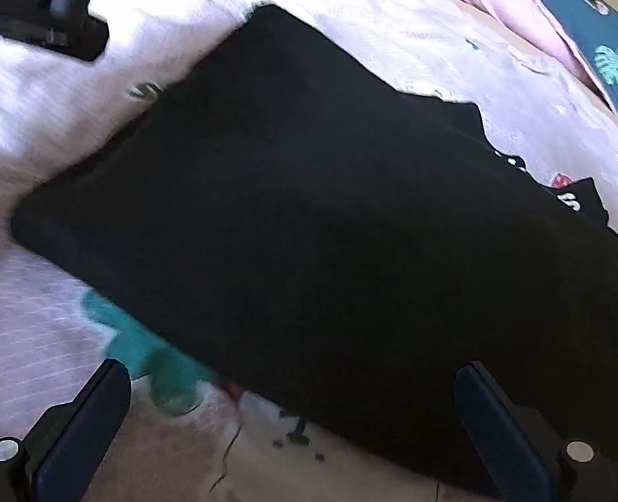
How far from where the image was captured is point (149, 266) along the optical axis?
0.12 m

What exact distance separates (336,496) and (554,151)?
36.6 centimetres

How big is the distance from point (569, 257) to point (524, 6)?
0.94 metres

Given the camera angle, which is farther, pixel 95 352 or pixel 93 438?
pixel 95 352

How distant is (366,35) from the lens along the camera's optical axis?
0.34 m

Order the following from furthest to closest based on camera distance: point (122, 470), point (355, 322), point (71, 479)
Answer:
point (355, 322)
point (122, 470)
point (71, 479)

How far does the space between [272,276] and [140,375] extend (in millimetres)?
55

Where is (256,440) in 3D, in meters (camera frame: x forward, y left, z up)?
(0.110, 0.015, -0.056)

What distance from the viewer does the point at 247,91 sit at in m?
0.19

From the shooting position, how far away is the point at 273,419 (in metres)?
0.12

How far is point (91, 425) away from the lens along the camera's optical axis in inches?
3.08

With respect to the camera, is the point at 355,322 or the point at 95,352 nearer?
the point at 95,352

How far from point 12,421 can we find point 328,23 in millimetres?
362

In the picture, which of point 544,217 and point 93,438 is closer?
point 93,438

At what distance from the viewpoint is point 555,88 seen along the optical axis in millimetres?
488

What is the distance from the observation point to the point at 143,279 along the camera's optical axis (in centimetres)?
11.8

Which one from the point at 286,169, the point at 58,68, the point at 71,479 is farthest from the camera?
the point at 58,68

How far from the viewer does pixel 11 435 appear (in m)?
0.08

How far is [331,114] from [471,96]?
8.03 inches

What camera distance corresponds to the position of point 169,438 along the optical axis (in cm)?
10.2

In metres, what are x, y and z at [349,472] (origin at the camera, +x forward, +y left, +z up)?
(0.111, -0.013, -0.069)

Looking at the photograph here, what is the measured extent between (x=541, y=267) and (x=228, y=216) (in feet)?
0.52

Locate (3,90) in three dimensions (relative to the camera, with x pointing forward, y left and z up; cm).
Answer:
(16.7, 17.3, 9.3)
